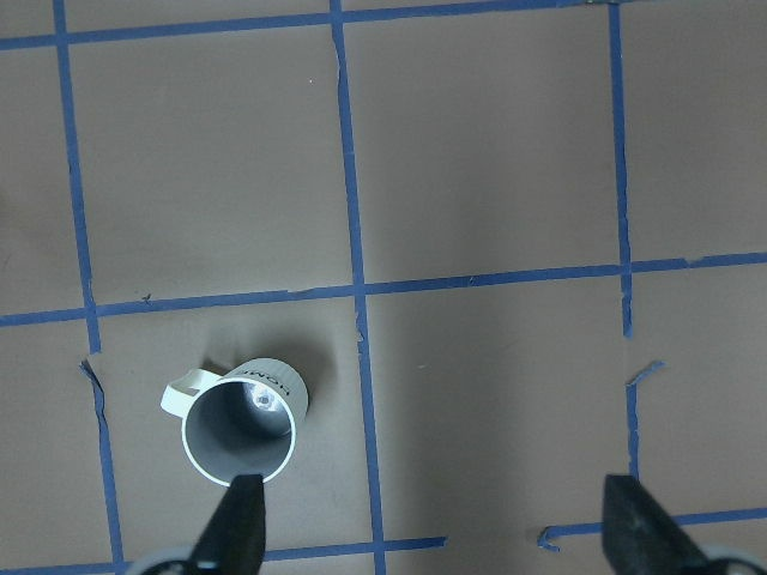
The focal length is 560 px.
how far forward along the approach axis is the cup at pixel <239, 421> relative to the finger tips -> 328 millimetres
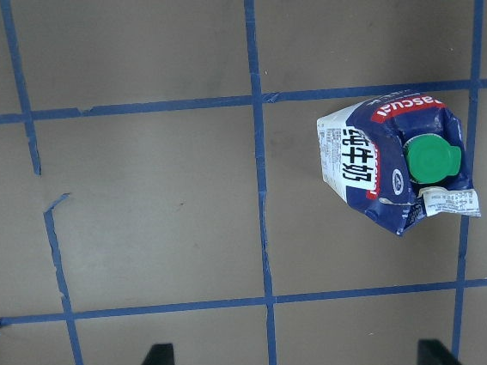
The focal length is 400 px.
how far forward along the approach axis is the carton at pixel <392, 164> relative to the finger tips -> 122 millimetres
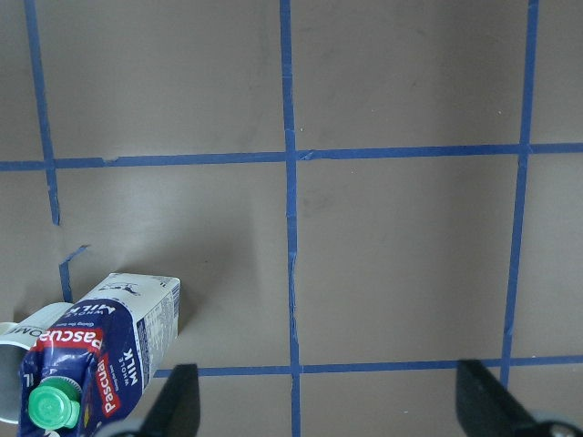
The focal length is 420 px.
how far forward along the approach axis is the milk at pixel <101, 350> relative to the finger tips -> 133 millimetres
